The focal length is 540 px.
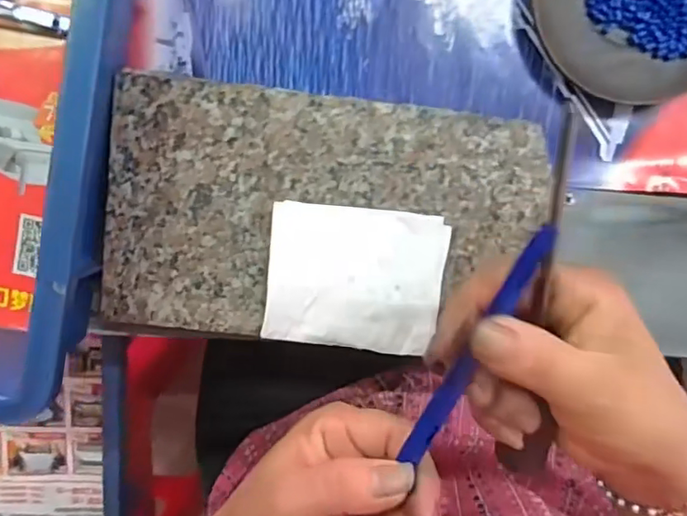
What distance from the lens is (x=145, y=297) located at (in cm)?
29.8

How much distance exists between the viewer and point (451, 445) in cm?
35.5

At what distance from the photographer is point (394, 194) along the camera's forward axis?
11.48 inches

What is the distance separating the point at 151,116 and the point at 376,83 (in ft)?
0.406

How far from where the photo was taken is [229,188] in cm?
29.0

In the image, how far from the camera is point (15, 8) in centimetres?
28.4

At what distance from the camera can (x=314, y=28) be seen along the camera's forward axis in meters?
0.302

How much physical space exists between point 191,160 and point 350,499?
184 mm

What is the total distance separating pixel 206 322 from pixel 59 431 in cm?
31.0

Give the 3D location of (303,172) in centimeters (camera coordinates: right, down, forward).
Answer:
(-2.1, -4.6, 28.9)

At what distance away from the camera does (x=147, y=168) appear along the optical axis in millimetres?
287

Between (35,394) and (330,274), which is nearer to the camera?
(35,394)

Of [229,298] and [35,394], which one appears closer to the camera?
[35,394]

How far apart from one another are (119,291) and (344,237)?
0.416ft

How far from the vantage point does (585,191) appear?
1.016 ft

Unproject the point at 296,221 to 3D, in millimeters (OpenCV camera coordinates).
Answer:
(-25, -19, 285)

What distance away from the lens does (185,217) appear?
292 millimetres

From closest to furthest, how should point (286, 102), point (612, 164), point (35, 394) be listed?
point (35, 394)
point (286, 102)
point (612, 164)

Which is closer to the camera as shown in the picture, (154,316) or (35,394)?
(35,394)

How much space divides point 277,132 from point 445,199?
0.097 meters

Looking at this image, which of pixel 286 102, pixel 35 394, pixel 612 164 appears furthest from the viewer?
pixel 612 164

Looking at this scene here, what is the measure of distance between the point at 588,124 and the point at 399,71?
112mm

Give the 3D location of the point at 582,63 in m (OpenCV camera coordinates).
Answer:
(0.131, -0.107, 0.297)
